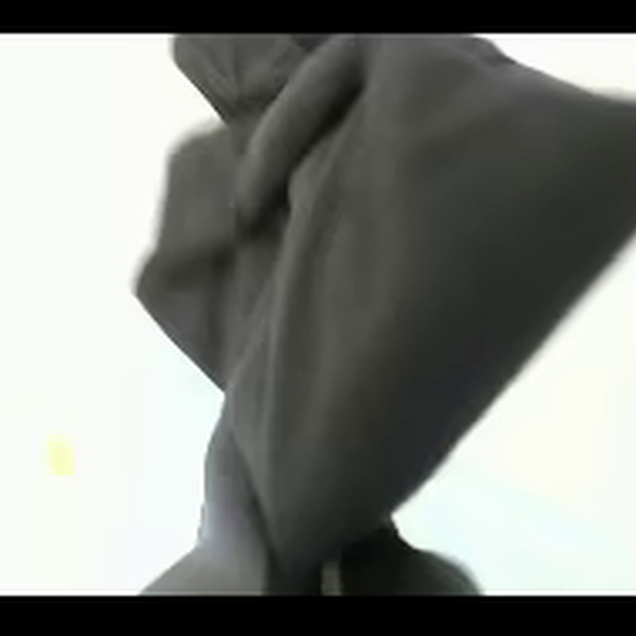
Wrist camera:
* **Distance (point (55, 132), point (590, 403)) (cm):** 41
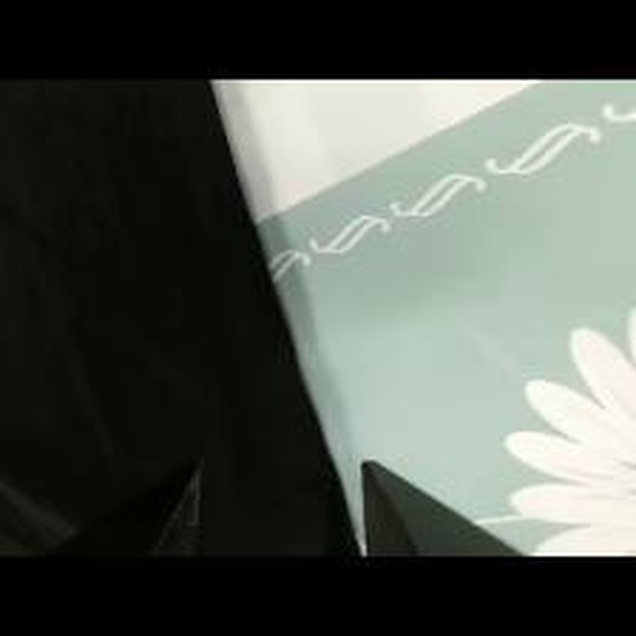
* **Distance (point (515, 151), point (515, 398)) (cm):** 8
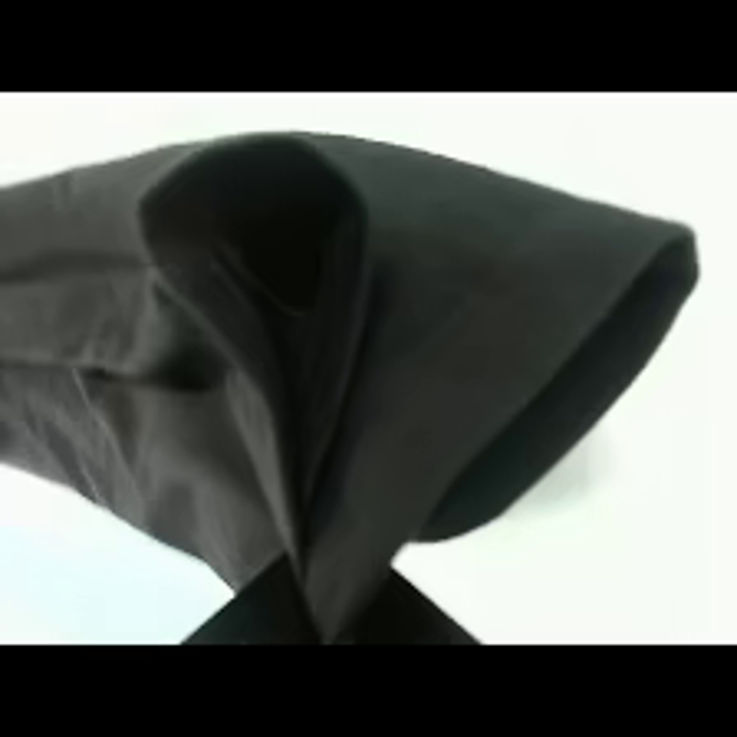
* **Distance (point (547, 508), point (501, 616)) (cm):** 5
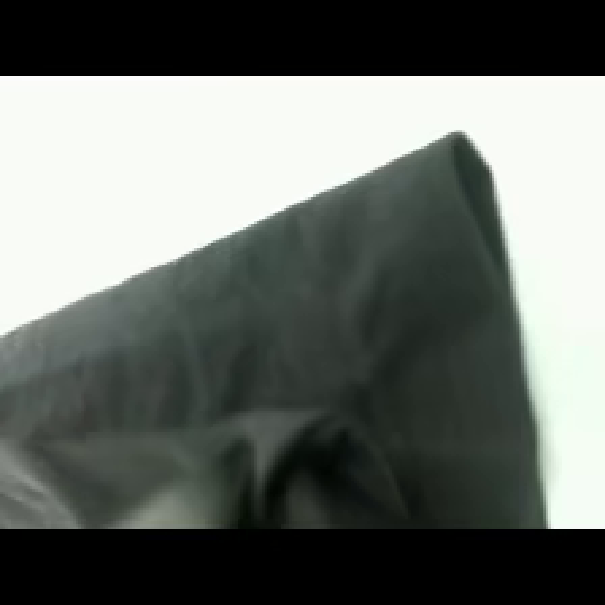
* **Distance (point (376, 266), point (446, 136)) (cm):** 4
